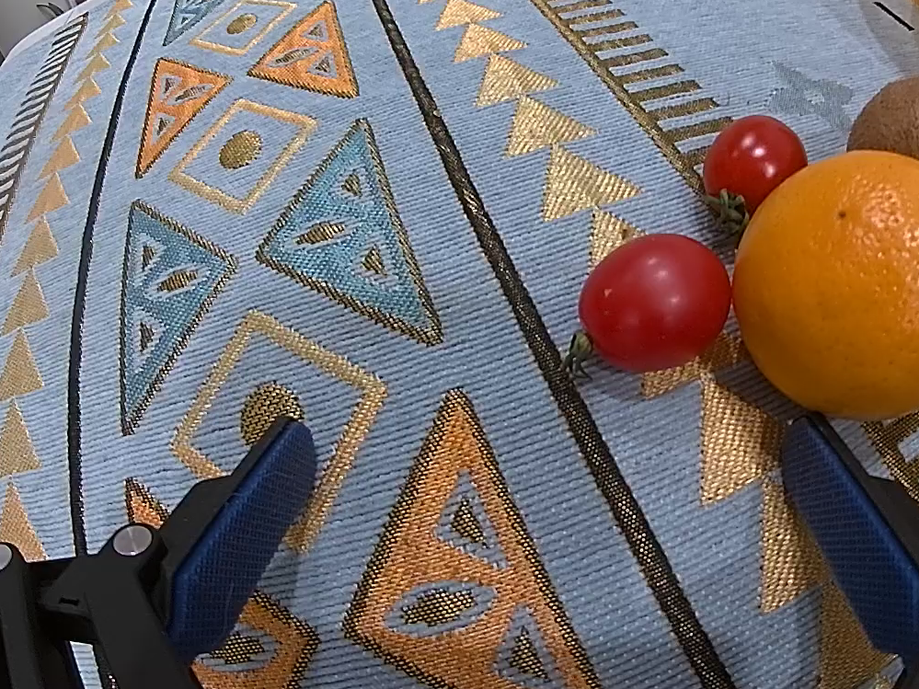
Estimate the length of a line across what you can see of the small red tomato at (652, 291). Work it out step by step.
Real span ≈ 2.7 cm
Edge pixels: (639, 238), (671, 366)
Apparent span = √((671 - 639)² + (366 - 238)²) = 132 px
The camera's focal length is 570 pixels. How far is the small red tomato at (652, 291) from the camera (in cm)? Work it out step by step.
Depth = focal length · real span / apparent span = 570 · 2.7 / 132 = 11.7 cm
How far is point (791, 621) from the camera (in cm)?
9.0
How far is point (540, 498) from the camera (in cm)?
10.8
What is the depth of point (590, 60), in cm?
19.3
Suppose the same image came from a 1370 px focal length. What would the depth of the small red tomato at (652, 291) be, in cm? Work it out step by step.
Depth = focal length · real span / apparent span = 1370 · 2.7 / 132 = 28.0 cm
